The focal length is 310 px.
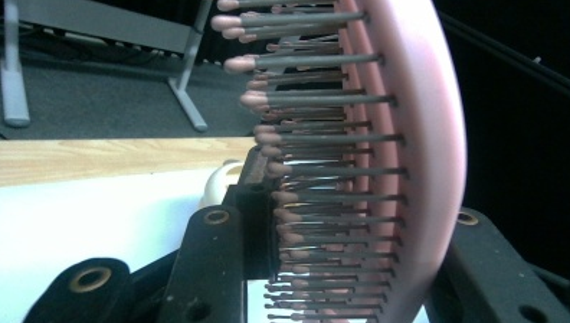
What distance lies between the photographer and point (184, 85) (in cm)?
185.6

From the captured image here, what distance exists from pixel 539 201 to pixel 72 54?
2198mm

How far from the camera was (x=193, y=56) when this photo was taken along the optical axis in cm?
172.4

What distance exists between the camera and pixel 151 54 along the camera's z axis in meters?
2.100

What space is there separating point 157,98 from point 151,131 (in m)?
0.316

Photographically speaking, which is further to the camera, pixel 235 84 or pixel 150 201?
pixel 235 84

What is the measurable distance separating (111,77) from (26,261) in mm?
1687

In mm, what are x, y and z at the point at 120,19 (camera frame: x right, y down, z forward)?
(-775, -668, 1471)

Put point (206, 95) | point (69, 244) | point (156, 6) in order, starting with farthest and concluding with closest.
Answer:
point (206, 95), point (156, 6), point (69, 244)

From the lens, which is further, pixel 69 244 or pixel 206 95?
pixel 206 95

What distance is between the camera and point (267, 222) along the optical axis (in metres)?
0.086

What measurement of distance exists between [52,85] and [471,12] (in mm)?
1754

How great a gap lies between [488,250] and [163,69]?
7.217ft

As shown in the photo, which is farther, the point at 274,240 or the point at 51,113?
the point at 51,113

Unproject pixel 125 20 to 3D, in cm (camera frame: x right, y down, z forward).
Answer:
(-75.7, -66.9, 148.8)

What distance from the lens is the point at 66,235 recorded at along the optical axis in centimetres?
29.8

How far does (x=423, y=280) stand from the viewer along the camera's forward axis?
6.8cm

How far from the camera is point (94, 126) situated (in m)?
1.353

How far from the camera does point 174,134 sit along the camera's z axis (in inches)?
61.19

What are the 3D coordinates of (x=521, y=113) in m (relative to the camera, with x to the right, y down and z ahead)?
(0.750, -0.153, 0.962)

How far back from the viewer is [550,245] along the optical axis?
95.1 cm

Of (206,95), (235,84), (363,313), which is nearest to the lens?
(363,313)

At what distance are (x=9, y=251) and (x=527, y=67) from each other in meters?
1.252
